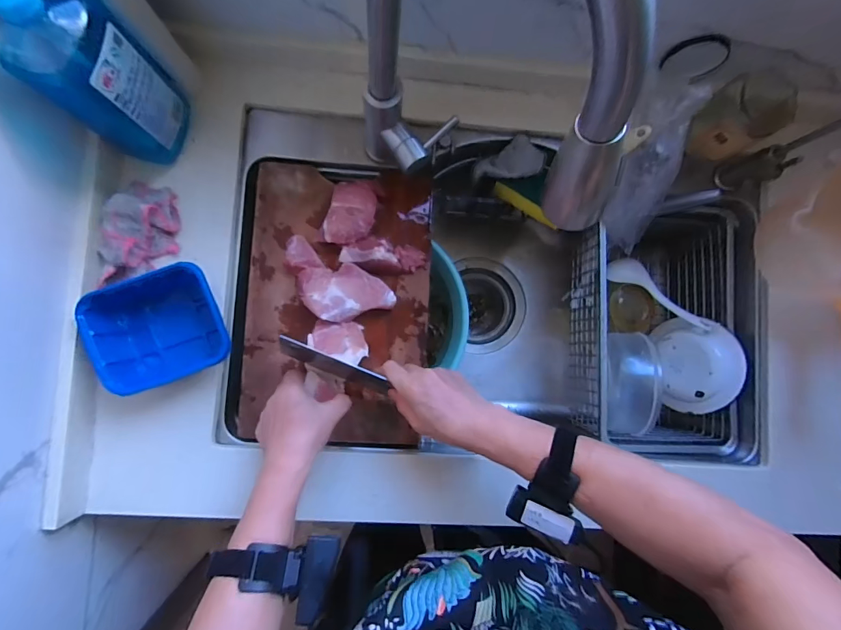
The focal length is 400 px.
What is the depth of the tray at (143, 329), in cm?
48.9
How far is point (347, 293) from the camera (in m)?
0.52
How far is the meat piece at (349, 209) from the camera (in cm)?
54.3
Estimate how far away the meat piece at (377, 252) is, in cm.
54.3
